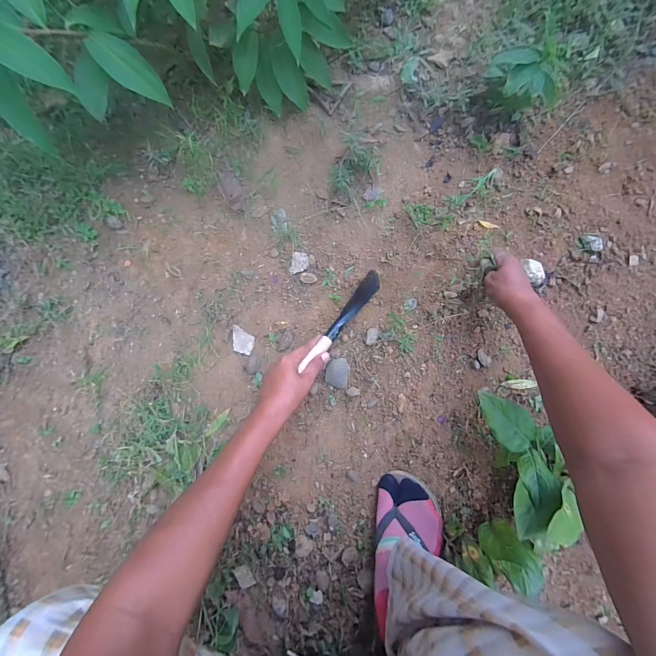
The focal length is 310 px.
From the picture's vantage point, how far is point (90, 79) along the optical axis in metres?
0.536

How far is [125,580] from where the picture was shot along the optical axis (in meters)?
0.255

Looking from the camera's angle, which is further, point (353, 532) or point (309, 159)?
point (309, 159)

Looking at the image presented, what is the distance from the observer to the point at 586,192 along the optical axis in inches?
23.59

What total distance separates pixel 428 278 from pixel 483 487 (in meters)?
0.366

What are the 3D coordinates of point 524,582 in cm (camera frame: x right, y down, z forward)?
(25.1, 32.5, 40.0)

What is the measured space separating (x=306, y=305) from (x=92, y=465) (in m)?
0.513

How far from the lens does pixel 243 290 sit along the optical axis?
0.634 meters

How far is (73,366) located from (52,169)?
423 mm

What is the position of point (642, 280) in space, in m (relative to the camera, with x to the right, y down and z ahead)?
(0.557, -0.085, 0.556)

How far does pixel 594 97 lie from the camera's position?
61.8 cm

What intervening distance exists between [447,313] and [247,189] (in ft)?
1.561

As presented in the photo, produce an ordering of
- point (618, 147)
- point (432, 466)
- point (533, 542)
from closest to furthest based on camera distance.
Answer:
1. point (533, 542)
2. point (432, 466)
3. point (618, 147)

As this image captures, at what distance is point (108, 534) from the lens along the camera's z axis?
58.5 centimetres

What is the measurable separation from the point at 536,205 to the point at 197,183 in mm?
678

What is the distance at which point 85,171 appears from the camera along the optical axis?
0.673 metres

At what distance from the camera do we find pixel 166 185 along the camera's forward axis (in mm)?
678

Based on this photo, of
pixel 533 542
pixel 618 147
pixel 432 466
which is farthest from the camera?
pixel 618 147

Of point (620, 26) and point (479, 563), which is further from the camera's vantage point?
point (620, 26)

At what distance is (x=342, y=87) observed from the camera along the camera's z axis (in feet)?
2.126

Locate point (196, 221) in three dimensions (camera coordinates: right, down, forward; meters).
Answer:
(-0.278, -0.226, 0.662)

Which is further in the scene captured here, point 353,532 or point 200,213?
point 200,213

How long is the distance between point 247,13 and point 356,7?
0.369m
